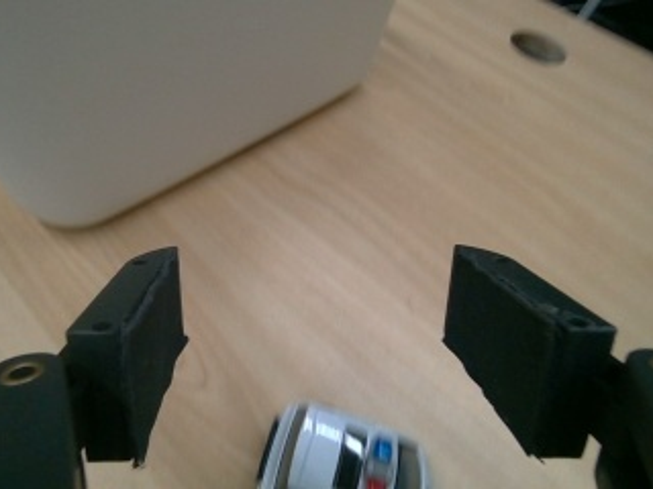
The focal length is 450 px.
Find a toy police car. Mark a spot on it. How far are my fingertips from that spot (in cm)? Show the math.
Where the fingertips would meet: at (311, 270), depth ≈ 11.2 cm
Toy police car: at (329, 451), depth ≈ 14.4 cm
Forward = object depth - fingertip depth = 14.4 - 11.2 = 3.2 cm
Right of the fingertips ≈ 0.8 cm
Down from the fingertips ≈ 6.1 cm
Distance = sqrt(forward^2 + right^2 + down^2) = sqrt(3.2^2 + 0.8^2 + 6.1^2) = 6.9 cm
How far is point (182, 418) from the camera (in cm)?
18.1
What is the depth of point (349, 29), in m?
0.245
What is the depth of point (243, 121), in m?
0.236
